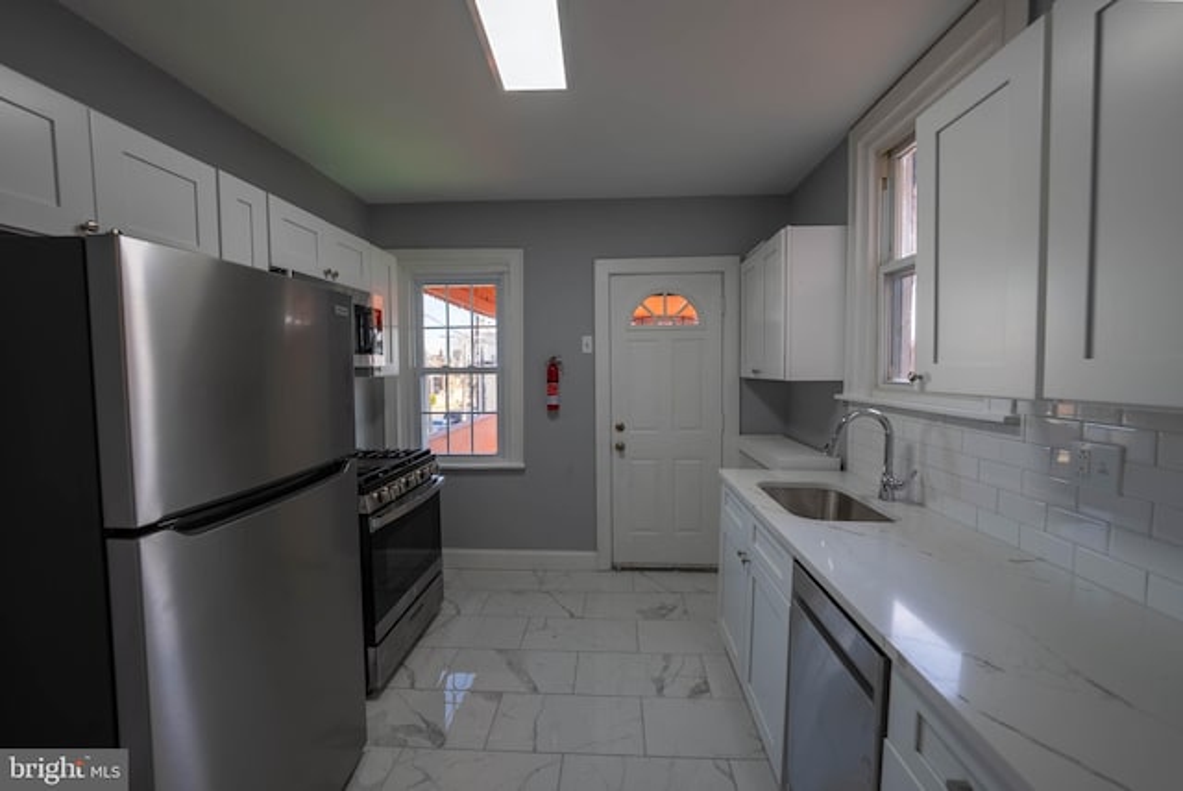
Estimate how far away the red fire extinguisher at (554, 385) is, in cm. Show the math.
Opposite edges: (554, 356), (552, 415)
Real span ~ 39.7 cm
Span in the image = sqrt((554 - 552)**2 + (415 - 356)**2) = 59 px
Focal length ~ 470 px
Depth = focal length * real span / span in the image = 470 * 39.7 / 59 = 316.3 cm
